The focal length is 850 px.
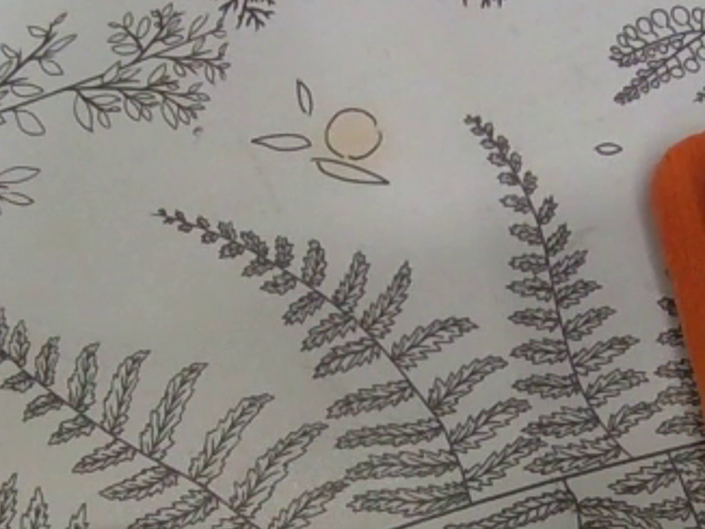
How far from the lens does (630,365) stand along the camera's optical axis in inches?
4.06

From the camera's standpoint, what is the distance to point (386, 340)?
0.358 ft

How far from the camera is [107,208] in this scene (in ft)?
0.39

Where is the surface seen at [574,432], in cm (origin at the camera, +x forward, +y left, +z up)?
(10.3, -2.8, -2.1)

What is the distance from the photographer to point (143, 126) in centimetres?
12.0

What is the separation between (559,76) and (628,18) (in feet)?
0.04

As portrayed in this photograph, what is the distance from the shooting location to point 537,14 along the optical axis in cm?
11.2

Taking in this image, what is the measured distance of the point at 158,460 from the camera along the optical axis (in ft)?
0.37

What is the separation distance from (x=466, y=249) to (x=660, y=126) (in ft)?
0.10

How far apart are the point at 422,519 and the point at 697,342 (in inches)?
1.60

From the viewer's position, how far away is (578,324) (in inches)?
4.13

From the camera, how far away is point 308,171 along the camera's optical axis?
0.11 m

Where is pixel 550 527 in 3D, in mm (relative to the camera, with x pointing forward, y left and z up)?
(102, -25, -33)

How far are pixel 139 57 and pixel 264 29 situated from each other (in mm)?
18

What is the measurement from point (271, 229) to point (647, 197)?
1.95 inches

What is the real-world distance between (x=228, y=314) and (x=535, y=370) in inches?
1.61

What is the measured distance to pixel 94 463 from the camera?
11.3 centimetres

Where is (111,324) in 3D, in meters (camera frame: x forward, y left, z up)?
(0.116, 0.032, -0.008)
